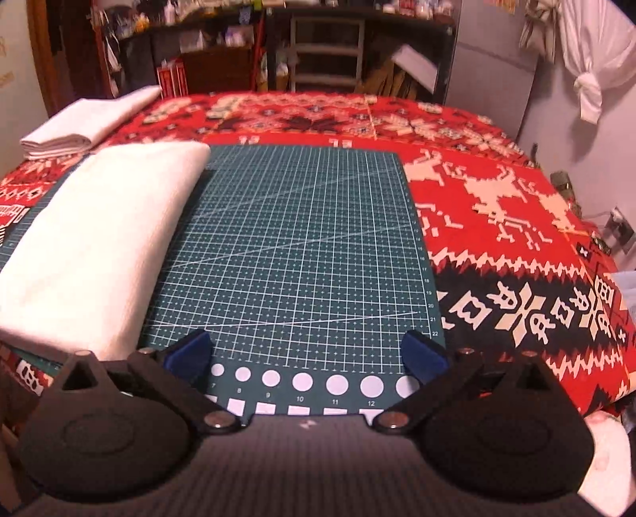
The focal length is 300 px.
How far away from the viewer does the point at column 542, row 159 sit?
1) 216.6 cm
2) 113.5 cm
2) 113.5 cm
How far away from the viewer does the point at column 500, row 59 sit?
1) 139.1 cm
2) 98.8 cm
3) 70.2 cm
2) 98.8 cm
How far away from the viewer does the point at column 259, row 236 sit?
1) 10.5 cm
2) 21.5 cm
3) 5.1 cm
4) 44.0 cm
2) 21.5 cm
How far away from the viewer does the point at column 88, row 403 sit?
1) 0.5 cm
2) 2.2 cm
3) 1.0 cm
4) 4.8 cm
4) 4.8 cm
How far away from the viewer does the point at column 370, row 309 sit?
1) 10.2 cm
2) 29.5 cm
3) 17.3 cm
3) 17.3 cm
